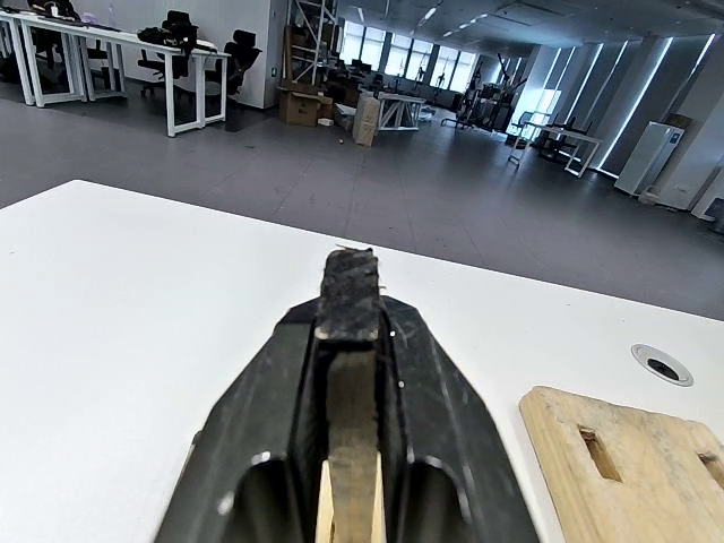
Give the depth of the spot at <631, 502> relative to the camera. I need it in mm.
196 millimetres
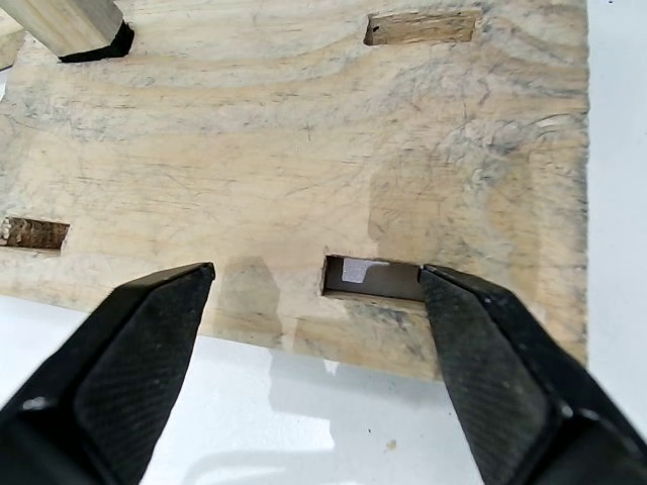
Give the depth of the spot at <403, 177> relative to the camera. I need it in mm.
114 millimetres
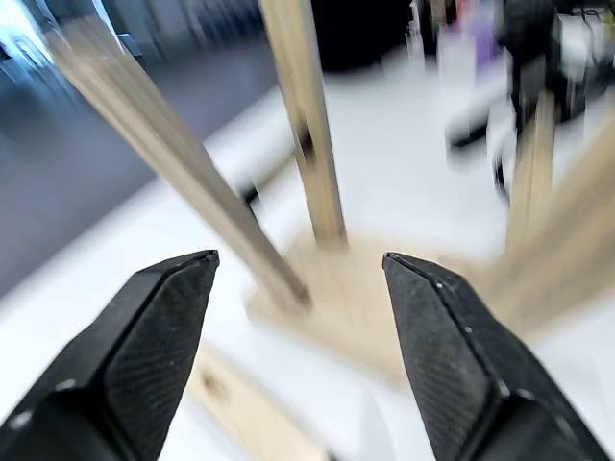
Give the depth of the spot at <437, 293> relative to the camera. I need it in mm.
68 millimetres
